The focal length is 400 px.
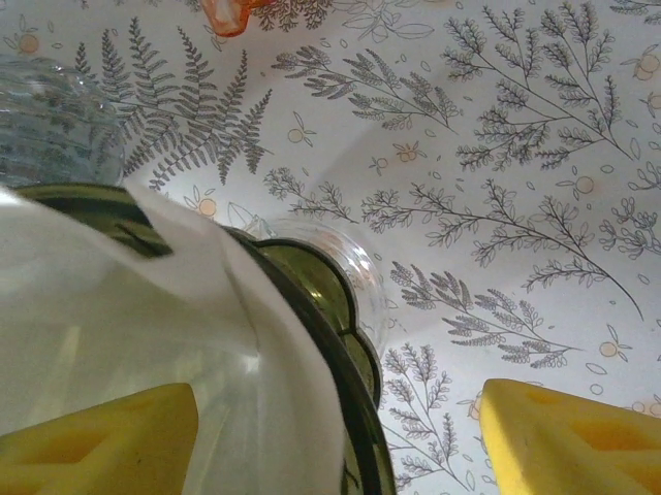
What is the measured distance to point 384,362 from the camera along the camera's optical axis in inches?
9.06

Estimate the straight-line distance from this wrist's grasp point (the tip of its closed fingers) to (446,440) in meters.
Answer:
0.166

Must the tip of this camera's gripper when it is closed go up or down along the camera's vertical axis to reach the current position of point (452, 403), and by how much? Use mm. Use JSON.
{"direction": "down", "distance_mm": 53}

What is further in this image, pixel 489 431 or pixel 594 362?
pixel 594 362

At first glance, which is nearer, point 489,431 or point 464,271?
point 489,431

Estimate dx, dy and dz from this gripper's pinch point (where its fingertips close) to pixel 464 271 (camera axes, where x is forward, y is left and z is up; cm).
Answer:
(13.0, -7.1, 2.2)

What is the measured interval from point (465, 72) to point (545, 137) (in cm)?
5.6

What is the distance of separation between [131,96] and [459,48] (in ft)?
0.635

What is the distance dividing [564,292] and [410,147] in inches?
4.53

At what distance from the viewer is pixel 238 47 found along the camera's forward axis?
233mm

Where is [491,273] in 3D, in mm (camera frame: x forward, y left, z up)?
(221, -87, -15)

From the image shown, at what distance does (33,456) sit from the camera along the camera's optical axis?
64mm

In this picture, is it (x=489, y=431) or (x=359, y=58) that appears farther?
(x=359, y=58)

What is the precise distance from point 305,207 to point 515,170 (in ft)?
0.386

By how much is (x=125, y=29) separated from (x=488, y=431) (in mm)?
281

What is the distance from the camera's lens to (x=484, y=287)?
0.729 ft

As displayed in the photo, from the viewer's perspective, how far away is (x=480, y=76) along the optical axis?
0.716ft

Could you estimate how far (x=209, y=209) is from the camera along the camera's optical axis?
240 mm

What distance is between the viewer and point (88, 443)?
2.78 inches

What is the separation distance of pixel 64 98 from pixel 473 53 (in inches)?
8.69

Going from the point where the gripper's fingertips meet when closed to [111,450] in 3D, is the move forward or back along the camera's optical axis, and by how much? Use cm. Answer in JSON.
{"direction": "back", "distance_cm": 3.0}

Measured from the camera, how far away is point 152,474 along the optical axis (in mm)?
72

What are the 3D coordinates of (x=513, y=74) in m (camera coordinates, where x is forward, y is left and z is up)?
(0.216, -0.097, 0.093)

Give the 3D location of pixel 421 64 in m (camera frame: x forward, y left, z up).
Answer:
(0.222, -0.049, 0.101)

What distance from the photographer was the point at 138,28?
0.240 m
